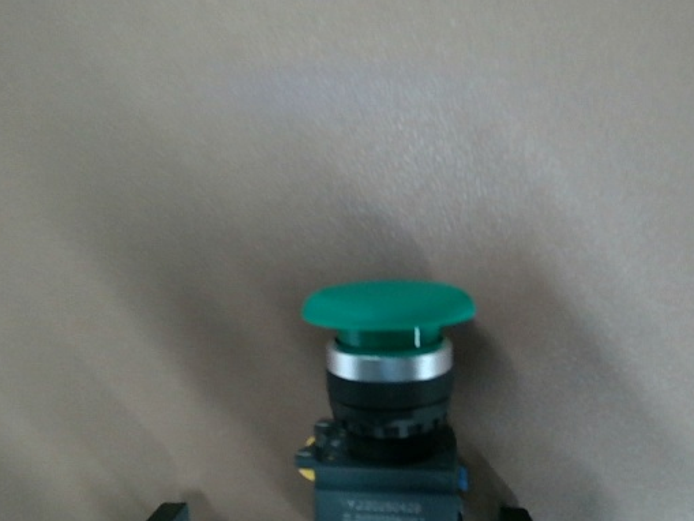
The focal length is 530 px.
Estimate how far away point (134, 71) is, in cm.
13.5
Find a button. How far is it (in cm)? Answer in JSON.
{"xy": [387, 306], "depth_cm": 11.0}
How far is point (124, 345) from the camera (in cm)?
14.7
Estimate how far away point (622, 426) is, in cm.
13.8
